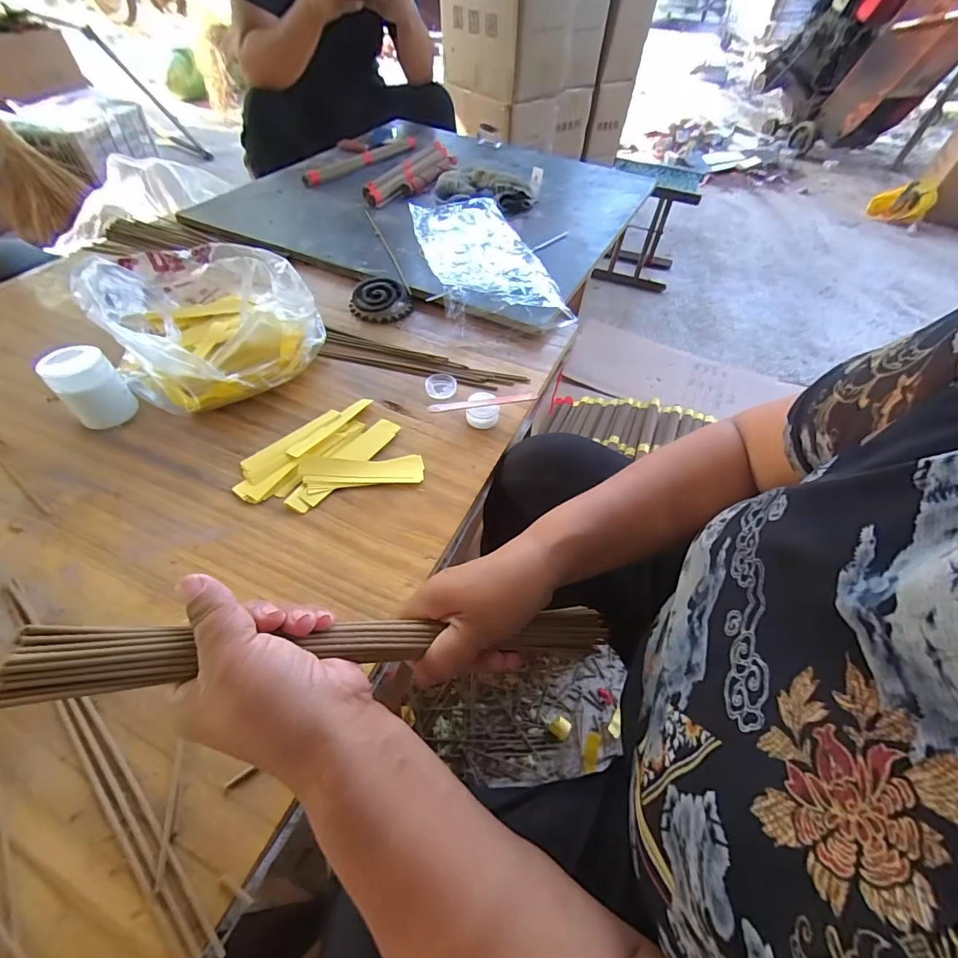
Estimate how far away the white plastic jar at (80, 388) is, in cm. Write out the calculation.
Endpoints: (58, 349), (120, 426)
Real size ≈ 10.3 cm
Size in the image = √((120 - 58)² + (426 - 349)²) = 99 px
Focal length ≈ 430 px
Depth = focal length × real size / size in the image = 430 × 10.3 / 99 = 44.7 cm
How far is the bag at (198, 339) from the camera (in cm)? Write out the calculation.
Endpoints: (84, 315), (321, 316)
Real size ≈ 27.9 cm
Size in the image = √((321 - 84)² + (316 - 315)²) = 237 px
Depth = focal length × real size / size in the image = 430 × 27.9 / 237 = 50.6 cm
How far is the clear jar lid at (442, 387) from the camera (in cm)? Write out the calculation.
Endpoints: (424, 387), (457, 387)
Real size ≈ 4.0 cm
Size in the image = 457 - 424 = 33 px
Depth = focal length × real size / size in the image = 430 × 4.0 / 33 = 52.1 cm
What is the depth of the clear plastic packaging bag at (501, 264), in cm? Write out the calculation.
Endpoints: (409, 204), (574, 320)
Real size ≈ 31.8 cm
Size in the image = √((574 - 409)² + (320 - 204)²) = 202 px
Depth = focal length × real size / size in the image = 430 × 31.8 / 202 = 67.7 cm
